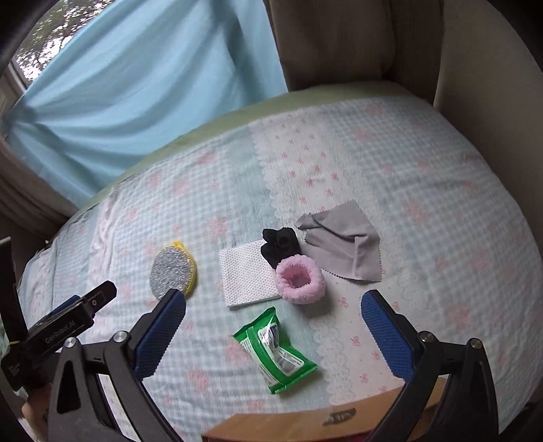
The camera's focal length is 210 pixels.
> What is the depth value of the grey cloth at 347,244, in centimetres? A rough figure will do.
30 centimeters
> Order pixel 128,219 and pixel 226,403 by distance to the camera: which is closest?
Pixel 226,403
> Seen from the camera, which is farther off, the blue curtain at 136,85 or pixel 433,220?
The blue curtain at 136,85
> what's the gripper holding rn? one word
Nothing
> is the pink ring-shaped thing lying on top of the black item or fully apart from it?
It's right up against the black item, not fully apart from it.
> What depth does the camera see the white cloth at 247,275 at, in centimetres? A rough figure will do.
31 centimeters
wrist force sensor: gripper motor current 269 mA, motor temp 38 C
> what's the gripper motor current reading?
269 mA
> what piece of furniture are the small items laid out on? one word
Bed
